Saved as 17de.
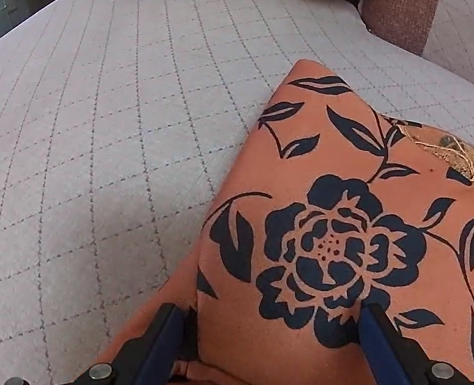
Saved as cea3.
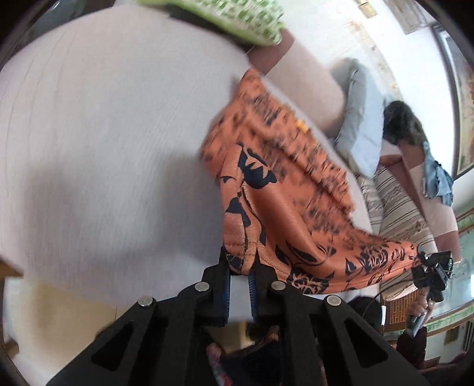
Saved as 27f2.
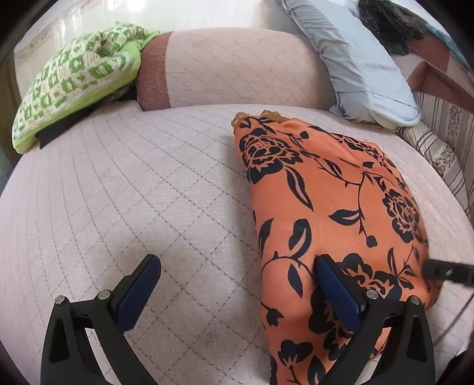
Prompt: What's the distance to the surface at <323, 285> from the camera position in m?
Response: 0.089 metres.

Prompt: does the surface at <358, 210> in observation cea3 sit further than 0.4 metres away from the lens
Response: Yes.

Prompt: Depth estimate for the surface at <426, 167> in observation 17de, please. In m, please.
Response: 0.159 metres.

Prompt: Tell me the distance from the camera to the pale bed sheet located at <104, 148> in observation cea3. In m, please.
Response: 0.160 metres.

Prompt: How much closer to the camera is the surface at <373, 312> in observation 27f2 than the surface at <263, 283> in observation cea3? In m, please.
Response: 0.032 metres.

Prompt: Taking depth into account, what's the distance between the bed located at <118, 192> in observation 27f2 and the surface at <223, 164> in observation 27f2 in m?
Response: 0.138 metres.

